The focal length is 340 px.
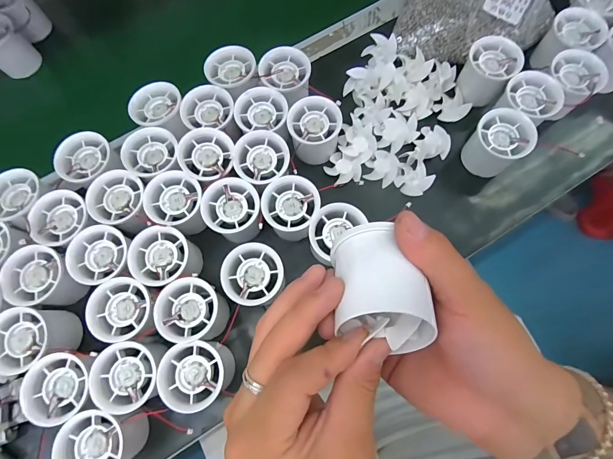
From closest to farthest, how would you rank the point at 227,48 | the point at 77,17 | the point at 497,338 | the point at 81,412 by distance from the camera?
1. the point at 497,338
2. the point at 81,412
3. the point at 227,48
4. the point at 77,17

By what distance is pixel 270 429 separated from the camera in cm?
15.2

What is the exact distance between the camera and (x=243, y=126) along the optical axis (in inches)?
13.97

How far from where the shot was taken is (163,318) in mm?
304

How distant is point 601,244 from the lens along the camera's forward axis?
1.182 metres

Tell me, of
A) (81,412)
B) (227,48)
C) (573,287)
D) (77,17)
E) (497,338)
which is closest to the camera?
(497,338)

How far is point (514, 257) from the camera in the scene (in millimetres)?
1381

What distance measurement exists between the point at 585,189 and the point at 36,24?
1415mm

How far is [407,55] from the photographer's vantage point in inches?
16.04

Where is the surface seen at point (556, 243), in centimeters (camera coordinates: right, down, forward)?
(93.9, 5.4, 127.0)

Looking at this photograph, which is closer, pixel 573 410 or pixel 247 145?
pixel 573 410

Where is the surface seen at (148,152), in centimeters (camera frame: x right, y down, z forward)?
(-16.6, -8.0, 35.3)

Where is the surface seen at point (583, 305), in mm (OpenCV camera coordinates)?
(1124, 309, 1373)

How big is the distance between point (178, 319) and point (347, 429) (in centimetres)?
19.9

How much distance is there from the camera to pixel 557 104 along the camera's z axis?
1.147ft

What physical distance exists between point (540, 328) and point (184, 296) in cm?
171.2

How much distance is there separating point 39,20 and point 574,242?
1.578 m

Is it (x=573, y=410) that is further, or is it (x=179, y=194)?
(x=179, y=194)

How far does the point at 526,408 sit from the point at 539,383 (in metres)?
0.015

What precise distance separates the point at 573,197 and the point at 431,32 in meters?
1.051

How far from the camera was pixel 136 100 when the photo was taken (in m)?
0.366

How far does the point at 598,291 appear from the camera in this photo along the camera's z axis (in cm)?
129.3

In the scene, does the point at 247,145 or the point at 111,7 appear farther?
the point at 111,7
